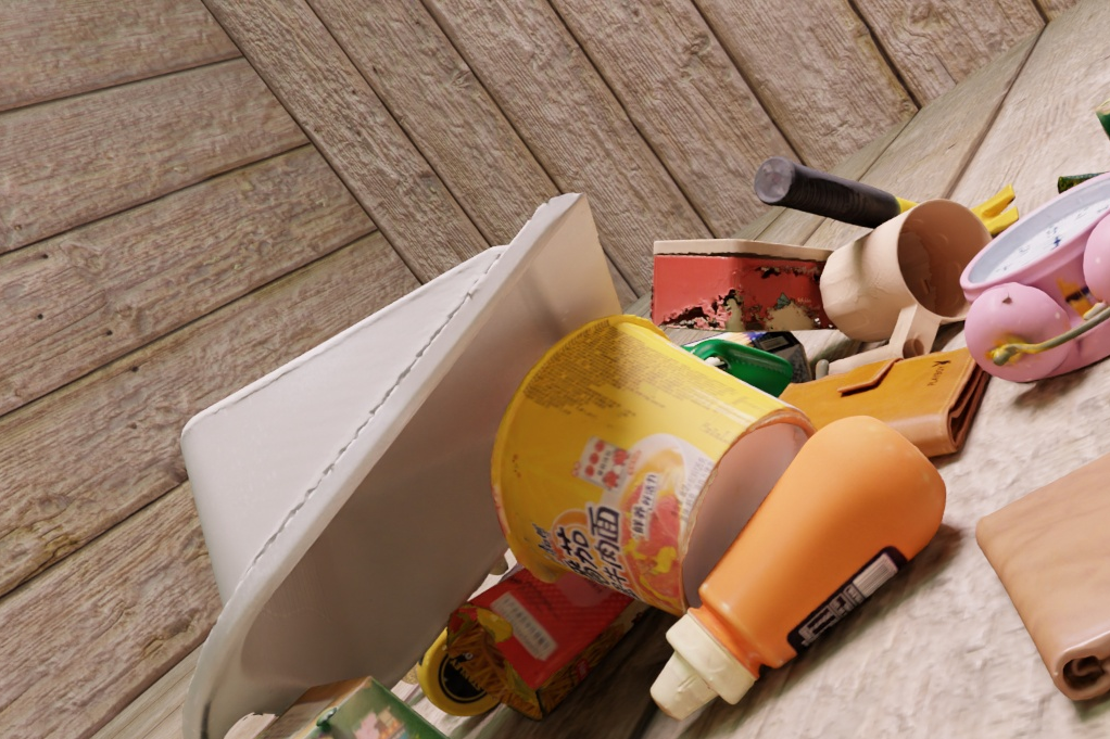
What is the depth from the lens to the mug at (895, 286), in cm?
70.4
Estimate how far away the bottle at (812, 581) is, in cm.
42.0
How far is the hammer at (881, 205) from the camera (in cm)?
74.5
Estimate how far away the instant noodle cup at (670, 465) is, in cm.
48.4
